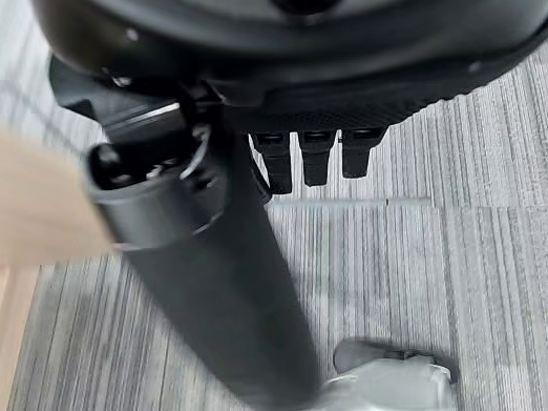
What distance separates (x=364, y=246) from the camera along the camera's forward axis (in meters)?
0.608

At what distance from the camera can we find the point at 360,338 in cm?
56.6

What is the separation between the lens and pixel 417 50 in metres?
0.052

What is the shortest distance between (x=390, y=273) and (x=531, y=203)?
28.1 centimetres

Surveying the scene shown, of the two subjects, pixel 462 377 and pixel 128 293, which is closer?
pixel 462 377

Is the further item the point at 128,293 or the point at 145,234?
the point at 128,293

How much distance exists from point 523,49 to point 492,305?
0.622 m

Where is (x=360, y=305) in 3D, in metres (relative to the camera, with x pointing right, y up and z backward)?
(0.158, -0.182, -0.582)

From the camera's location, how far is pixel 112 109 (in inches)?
2.38

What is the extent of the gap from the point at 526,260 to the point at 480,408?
0.258m

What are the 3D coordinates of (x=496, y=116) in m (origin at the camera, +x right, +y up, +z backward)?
(0.436, 0.176, -0.631)

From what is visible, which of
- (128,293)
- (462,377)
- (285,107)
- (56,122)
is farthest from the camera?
(56,122)

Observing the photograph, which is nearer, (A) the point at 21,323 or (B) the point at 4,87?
(A) the point at 21,323

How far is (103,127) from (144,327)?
665 millimetres

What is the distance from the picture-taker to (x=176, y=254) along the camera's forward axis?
6.8 cm

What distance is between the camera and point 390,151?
2.134 feet

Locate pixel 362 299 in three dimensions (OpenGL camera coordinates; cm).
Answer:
(16.2, -17.1, -58.4)

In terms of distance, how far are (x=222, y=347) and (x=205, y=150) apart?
53mm

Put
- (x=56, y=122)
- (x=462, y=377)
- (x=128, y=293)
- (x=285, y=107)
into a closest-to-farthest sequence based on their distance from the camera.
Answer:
(x=285, y=107) → (x=462, y=377) → (x=128, y=293) → (x=56, y=122)

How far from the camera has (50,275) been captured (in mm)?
702

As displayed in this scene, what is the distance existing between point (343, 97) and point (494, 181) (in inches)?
26.35

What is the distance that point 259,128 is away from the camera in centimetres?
7.2

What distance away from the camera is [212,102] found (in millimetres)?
62
